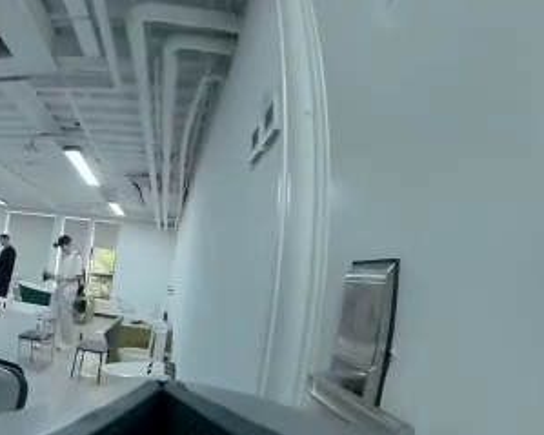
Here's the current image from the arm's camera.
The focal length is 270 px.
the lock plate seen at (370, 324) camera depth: 266 mm
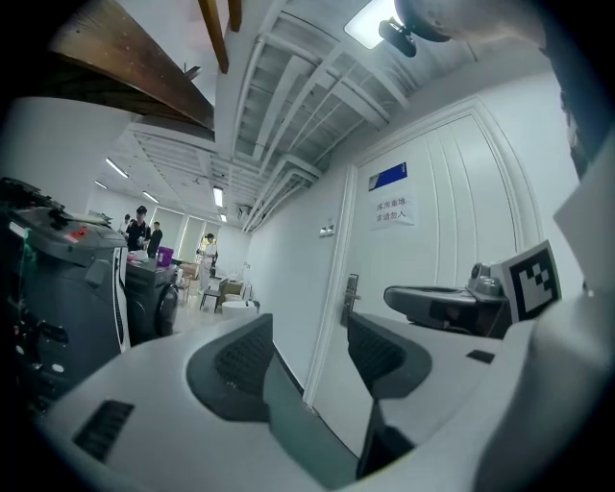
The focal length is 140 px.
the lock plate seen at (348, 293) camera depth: 862 mm
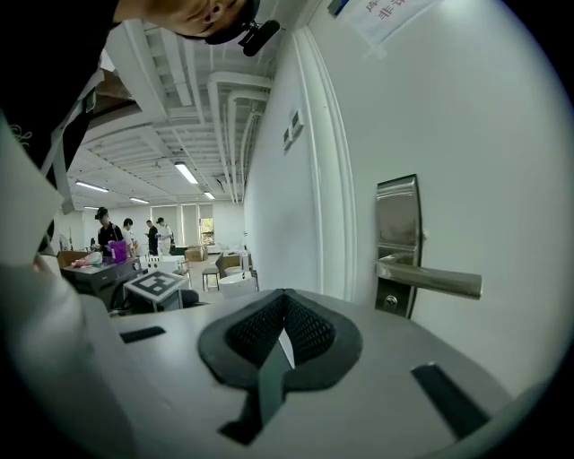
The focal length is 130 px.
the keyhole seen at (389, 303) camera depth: 171 mm
